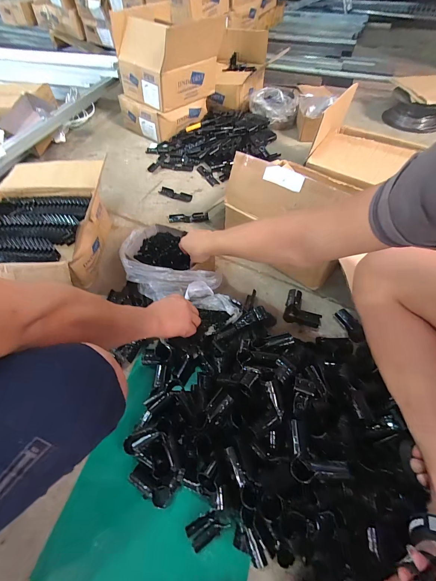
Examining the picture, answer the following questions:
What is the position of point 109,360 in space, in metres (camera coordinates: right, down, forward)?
(-0.125, 0.078, 0.306)

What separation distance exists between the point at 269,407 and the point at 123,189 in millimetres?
874

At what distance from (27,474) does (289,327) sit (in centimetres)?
56.5

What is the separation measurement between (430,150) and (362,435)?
0.45 metres

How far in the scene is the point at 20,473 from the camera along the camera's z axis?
23.6 cm

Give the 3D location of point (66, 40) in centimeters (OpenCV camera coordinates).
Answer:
(-91.5, -151.0, 148.3)

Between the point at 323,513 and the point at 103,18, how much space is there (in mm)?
2149

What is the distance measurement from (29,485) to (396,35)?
3033mm

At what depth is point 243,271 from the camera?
30.12 inches

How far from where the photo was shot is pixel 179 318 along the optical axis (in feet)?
1.86

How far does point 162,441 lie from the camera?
0.47 m

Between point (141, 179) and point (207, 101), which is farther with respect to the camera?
point (207, 101)

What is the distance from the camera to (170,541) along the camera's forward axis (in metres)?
0.49

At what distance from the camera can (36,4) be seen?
5.387 feet

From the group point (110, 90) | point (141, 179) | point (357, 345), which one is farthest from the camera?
point (110, 90)

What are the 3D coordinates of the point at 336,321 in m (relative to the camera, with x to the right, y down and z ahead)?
(0.279, 0.069, 0.682)

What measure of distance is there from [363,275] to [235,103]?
3.821ft

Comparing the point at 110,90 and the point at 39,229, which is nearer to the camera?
the point at 39,229

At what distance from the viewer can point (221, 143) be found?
3.355 feet

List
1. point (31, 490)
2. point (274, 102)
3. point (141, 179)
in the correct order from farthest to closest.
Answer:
point (274, 102) > point (141, 179) > point (31, 490)

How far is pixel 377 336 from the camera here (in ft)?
1.69

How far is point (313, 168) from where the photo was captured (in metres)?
0.81

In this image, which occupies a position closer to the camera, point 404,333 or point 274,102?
point 404,333
